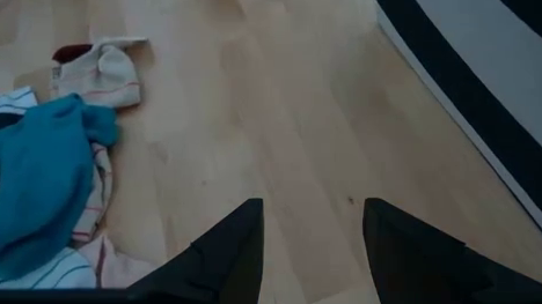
Q: Given that the teal garment @ (28, 212) won't move, must the pink garment @ (121, 269) go left or right to reach it?
A: left
Q: Considering only up and down in the image, which one takes the gripper toward the pink garment @ (121, 269)?
A: down
Q: Picture-wise, does getting the pink garment @ (121, 269) to the teal garment @ (28, 212) require moving it down or up?
A: up
